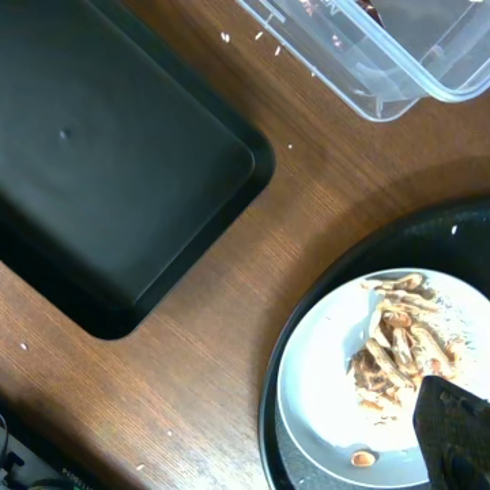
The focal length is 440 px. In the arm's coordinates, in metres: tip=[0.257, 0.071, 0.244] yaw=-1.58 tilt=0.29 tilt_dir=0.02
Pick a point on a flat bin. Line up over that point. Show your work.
Flat bin: at (63, 150)
Where the gripper would land: (207, 237)
Gap right in the image ≈ -0.113 m
Gap up in the image ≈ 0.065 m
Image right, in the arm's axes = (cos(yaw), sin(yaw)) = (cos(-1.58), sin(-1.58)) = (-0.009, -1.000)
Image up, in the arm's axes = (-sin(yaw), cos(yaw)) = (1.000, -0.009)
Move = gap right × image right + gap up × image up = -0.113 × (-0.009, -1.000) + 0.065 × (1.000, -0.009) = (0.066, 0.112) m
New position = tip + move = (0.257, 0.071) + (0.066, 0.112) = (0.323, 0.183) m
Distance to move = √(0.066² + 0.112²) = 0.130 m
Already lined up (within 0.02 m)? 0.130 ≥ 0.02, so no
